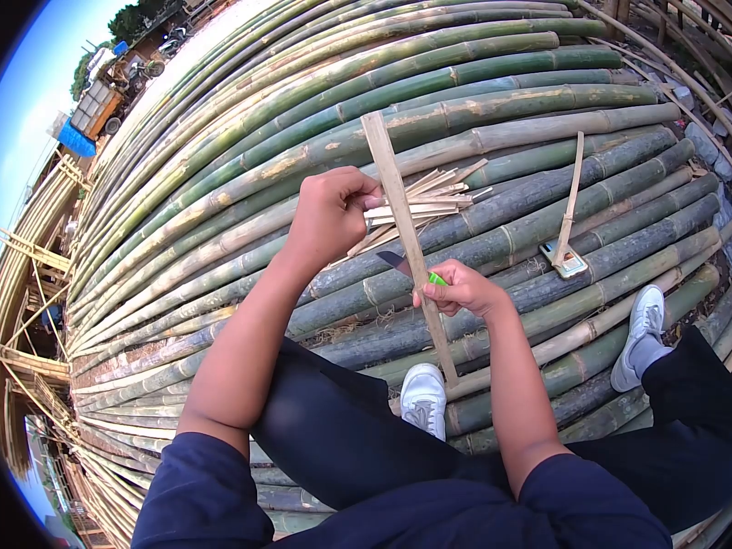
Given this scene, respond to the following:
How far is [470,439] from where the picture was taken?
576mm

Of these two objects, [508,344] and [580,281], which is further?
[580,281]

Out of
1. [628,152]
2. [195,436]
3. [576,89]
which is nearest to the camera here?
[195,436]

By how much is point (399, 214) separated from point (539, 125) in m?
0.694

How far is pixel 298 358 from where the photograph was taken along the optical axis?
1.221 ft

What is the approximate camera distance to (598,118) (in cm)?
56.1

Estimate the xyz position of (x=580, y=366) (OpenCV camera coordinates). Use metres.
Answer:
(0.506, 0.227, 0.501)

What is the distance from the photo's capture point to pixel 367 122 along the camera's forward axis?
0.850 feet

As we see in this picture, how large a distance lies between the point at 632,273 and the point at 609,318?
0.133m

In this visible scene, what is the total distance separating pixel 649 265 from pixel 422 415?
0.689 m

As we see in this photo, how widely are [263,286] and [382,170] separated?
17.6 cm

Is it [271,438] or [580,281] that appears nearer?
[271,438]

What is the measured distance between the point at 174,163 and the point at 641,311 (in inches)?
83.43

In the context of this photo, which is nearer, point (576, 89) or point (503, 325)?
point (503, 325)

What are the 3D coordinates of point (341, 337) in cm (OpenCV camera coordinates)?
(-7.1, 18.0, 78.8)

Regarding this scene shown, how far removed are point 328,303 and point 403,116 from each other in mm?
579

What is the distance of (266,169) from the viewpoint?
2.886 ft

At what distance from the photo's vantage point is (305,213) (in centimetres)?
27.1

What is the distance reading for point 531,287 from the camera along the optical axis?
1.831 feet

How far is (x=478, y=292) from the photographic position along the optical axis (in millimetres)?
353

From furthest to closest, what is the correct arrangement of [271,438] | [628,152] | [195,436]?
[628,152], [271,438], [195,436]

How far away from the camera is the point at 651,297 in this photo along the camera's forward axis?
41.5 cm

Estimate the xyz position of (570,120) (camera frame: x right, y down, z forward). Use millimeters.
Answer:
(625, -483, 600)
